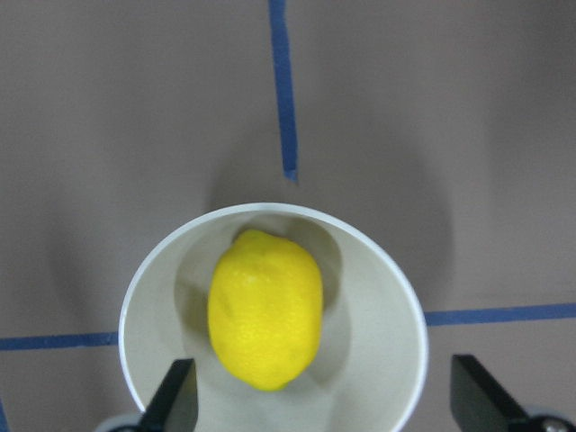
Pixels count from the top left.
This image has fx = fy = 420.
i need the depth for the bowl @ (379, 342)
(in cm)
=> roughly 23.7 cm
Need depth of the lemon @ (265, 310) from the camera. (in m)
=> roughly 0.208 m
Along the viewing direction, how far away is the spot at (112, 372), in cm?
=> roughly 29.8 cm
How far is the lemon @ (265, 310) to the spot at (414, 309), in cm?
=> roughly 7.1 cm
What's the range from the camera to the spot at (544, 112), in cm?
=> roughly 23.2 cm
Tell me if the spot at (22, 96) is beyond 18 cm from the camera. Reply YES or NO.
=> YES
